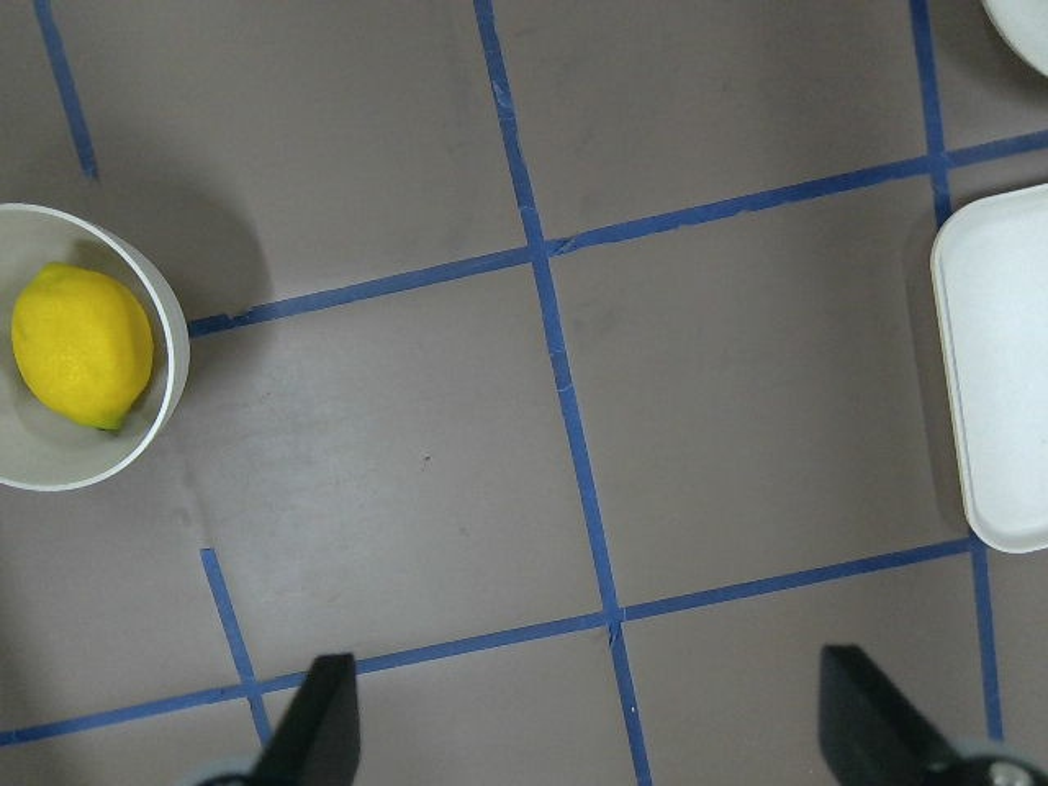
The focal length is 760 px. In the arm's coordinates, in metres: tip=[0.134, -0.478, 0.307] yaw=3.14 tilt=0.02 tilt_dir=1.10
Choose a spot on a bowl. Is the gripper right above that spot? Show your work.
Bowl: at (51, 451)
Going straight down, the gripper lands at: (552, 421)
Error right in the image: about -0.286 m
Error up in the image: about -0.003 m
Image right, in the arm's axes = (cos(yaw), sin(yaw)) = (cos(3.14), sin(3.14)) = (-1.000, 0.002)
Image up, in the arm's axes = (-sin(yaw), cos(yaw)) = (-0.002, -1.000)
Move = error right * image right + error up * image up = -0.286 * (-1.000, 0.002) + (-0.003) * (-0.002, -1.000) = (0.286, 0.002) m
Target = tip + move = (0.134, -0.478) + (0.286, 0.002) = (0.420, -0.476) m
Distance to move = sqrt(0.286^2 + 0.002^2) = 0.286 m
Lined up (within 0.02 m)? 0.286 >= 0.02, so no
